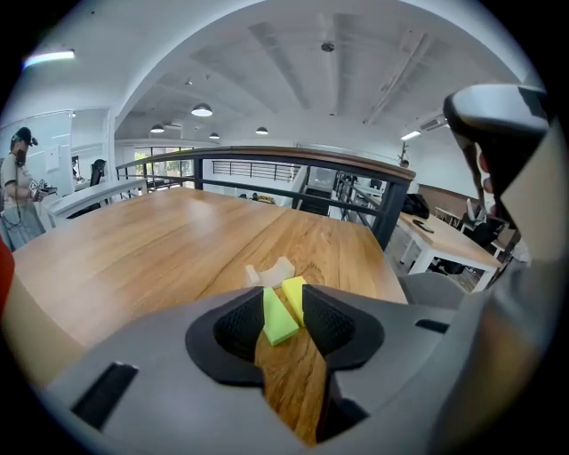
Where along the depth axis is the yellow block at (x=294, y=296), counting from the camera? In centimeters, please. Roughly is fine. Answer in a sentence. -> In camera coordinates, the yellow block at (x=294, y=296) has a depth of 14cm.
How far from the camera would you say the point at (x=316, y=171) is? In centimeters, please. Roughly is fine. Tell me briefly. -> The point at (x=316, y=171) is at a depth of 544cm.
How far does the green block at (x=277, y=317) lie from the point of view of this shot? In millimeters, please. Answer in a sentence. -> The distance between the lens and the green block at (x=277, y=317) is 117mm.
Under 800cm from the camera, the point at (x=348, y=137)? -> yes
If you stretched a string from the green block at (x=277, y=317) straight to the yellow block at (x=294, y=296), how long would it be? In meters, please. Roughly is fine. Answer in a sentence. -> The direct distance between the green block at (x=277, y=317) and the yellow block at (x=294, y=296) works out to 0.03m.
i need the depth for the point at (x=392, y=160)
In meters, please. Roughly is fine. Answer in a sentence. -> The distance between the lens and the point at (x=392, y=160) is 4.26m.
